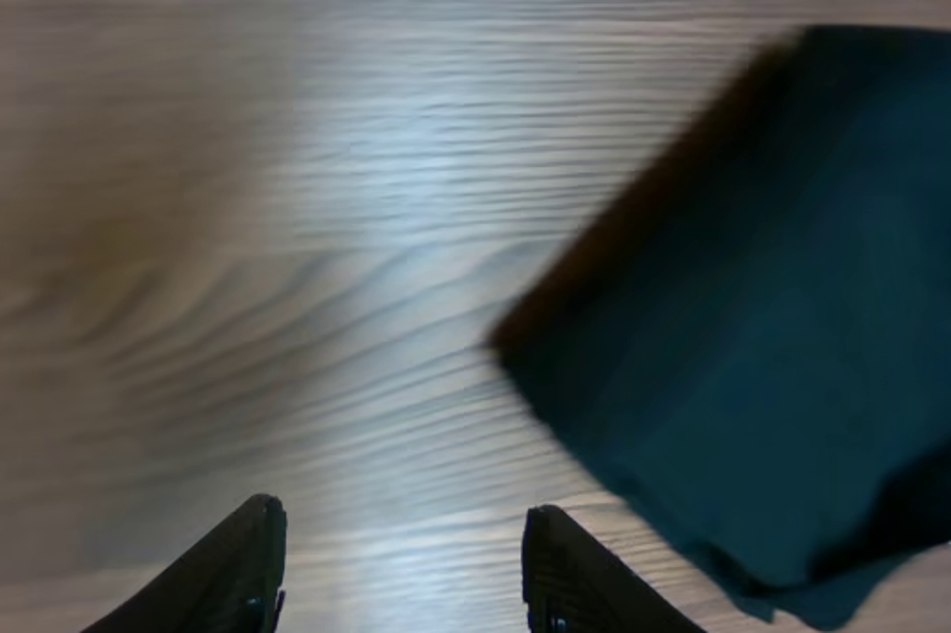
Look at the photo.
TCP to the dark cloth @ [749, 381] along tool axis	145 millimeters
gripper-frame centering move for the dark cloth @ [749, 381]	right by 150 millimeters and down by 63 millimeters
